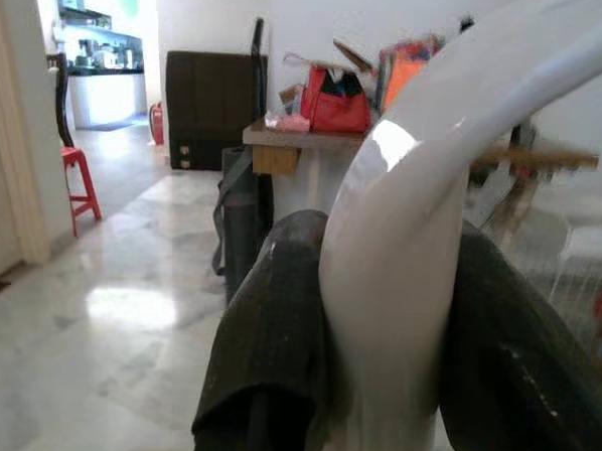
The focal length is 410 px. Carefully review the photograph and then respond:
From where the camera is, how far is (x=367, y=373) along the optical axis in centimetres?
6.4

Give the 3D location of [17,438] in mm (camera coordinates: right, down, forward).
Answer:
(-633, 475, 922)

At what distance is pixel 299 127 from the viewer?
1.085 meters

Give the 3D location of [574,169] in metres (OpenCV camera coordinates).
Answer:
(0.698, -0.143, 1.025)

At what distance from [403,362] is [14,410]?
48.53 inches

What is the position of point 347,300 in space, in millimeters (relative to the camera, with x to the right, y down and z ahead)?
(7, 11, 59)

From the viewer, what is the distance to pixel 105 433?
0.941 meters

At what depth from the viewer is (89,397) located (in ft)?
3.376

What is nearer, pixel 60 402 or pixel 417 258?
pixel 417 258

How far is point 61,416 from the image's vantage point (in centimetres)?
97.4

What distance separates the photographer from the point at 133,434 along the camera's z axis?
0.943 m

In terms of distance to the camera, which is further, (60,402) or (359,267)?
(60,402)

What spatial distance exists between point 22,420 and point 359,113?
111.1cm

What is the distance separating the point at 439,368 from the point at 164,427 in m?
1.063

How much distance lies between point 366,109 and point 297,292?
3.566ft

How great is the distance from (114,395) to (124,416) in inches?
3.14

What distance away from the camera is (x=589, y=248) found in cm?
104.5

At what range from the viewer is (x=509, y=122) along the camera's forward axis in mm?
63

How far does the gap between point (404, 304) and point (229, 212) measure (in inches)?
45.70

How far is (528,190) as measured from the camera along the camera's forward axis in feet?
3.928
